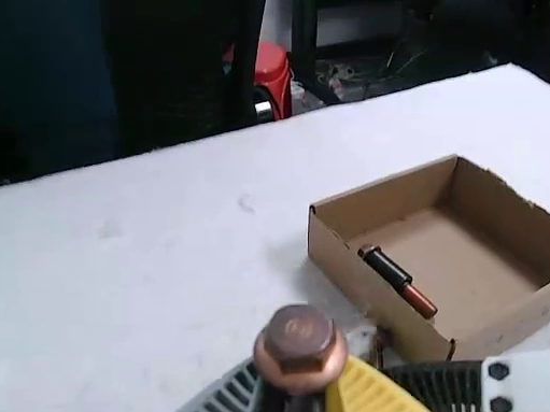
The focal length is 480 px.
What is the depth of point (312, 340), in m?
0.11
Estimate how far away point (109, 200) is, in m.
0.48
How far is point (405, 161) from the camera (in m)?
0.59
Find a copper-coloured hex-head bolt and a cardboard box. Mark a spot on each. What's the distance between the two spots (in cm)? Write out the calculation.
Copper-coloured hex-head bolt: pixel (299, 350), depth ≈ 11.0 cm
Cardboard box: pixel (501, 266), depth ≈ 47.0 cm
Offset in the image plane ≈ 17.5 cm
Depth offset = 47.0 - 11.0 = 36.0 cm
Total distance = √(offset in the image plane² + depth offset²) = √(17.5² + 36.0²) = 40.0 cm
